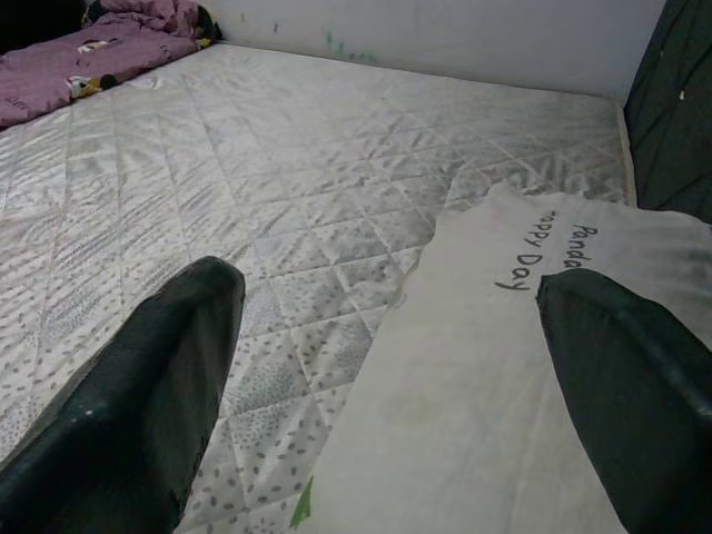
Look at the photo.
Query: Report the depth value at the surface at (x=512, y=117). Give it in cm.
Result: ~105.7 centimeters
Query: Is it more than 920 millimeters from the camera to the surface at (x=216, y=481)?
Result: nope
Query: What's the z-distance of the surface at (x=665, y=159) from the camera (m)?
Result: ~0.709 meters
